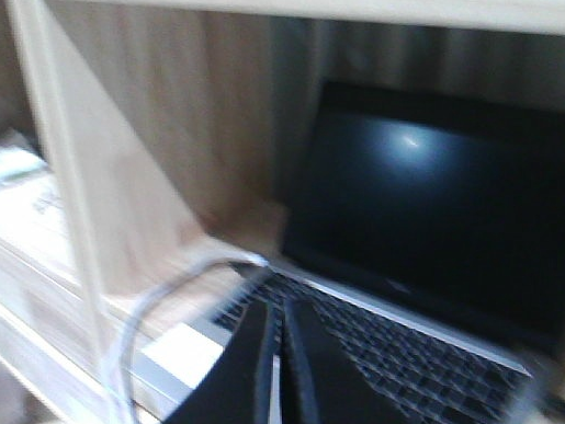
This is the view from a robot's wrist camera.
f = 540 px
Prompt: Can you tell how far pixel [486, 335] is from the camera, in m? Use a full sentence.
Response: In this image, the depth of pixel [486, 335] is roughly 0.511 meters.

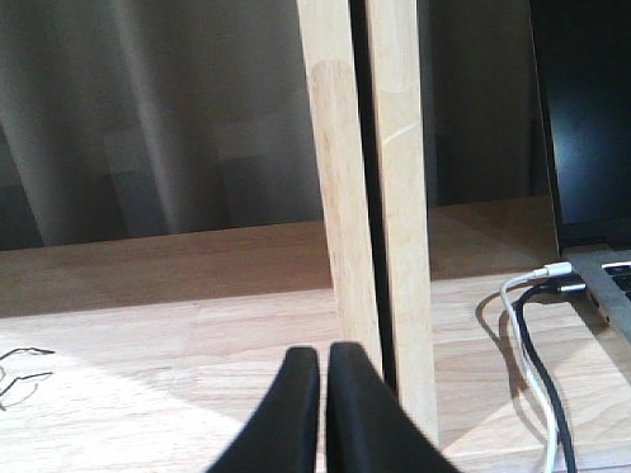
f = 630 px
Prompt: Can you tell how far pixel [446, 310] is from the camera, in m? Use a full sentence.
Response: In this image, the depth of pixel [446, 310] is roughly 0.430 meters.

